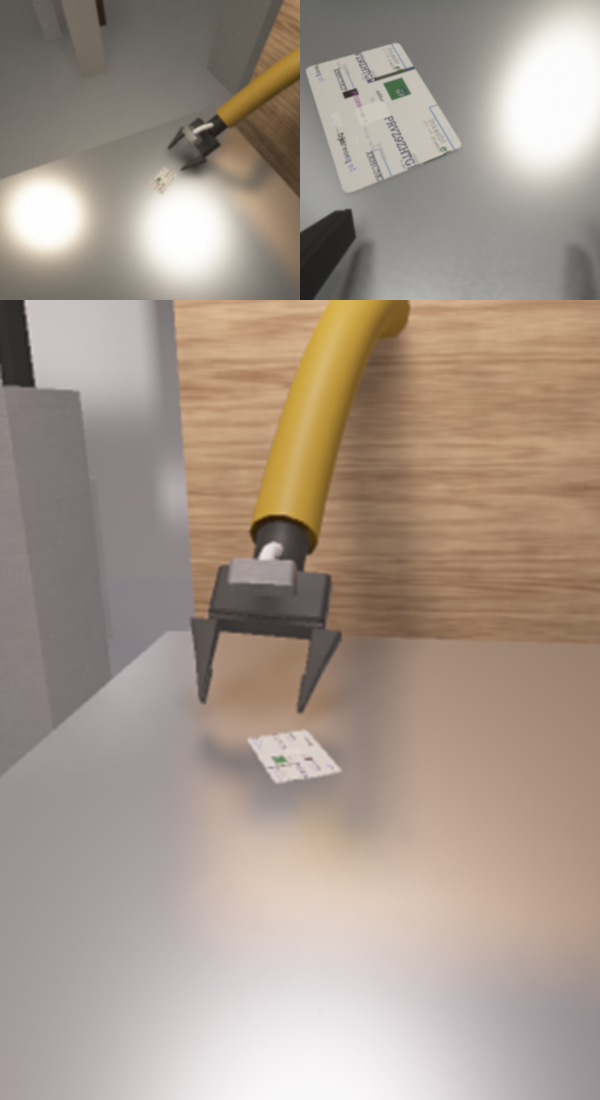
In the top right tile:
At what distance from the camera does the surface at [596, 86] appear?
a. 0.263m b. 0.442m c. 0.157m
c
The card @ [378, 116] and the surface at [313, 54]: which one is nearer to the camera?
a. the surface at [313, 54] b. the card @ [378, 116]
b
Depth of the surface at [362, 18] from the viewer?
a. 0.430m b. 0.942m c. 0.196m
c
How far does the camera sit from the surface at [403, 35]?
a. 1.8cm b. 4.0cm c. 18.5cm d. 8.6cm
c
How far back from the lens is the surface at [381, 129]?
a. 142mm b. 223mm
a
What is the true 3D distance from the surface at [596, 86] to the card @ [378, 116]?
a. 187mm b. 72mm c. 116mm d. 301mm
c
